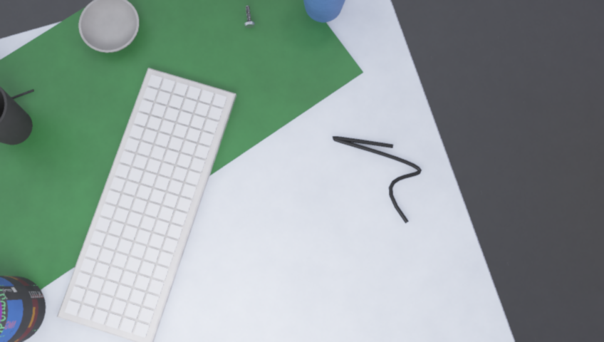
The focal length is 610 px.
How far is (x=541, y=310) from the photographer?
5.425 feet

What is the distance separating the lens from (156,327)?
798 millimetres

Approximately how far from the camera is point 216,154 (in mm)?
846

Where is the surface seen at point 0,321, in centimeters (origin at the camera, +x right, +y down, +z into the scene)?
(-34.2, 17.1, 69.3)

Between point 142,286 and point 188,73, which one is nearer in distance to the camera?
point 142,286

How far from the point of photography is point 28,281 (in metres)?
0.805

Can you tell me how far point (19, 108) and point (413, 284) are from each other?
576 millimetres

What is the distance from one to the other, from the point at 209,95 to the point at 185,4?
150mm

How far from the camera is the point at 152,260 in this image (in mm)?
809

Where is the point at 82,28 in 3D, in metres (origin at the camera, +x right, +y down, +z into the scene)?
(-0.310, -0.202, 0.866)

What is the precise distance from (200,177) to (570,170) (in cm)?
126.4

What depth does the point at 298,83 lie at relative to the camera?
0.873 m

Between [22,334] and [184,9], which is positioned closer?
[22,334]

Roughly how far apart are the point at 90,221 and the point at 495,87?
1.297 metres

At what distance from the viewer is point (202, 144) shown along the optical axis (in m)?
0.841

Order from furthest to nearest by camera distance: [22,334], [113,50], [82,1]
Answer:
[82,1] > [113,50] > [22,334]

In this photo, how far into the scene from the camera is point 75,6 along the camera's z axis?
1.803 m
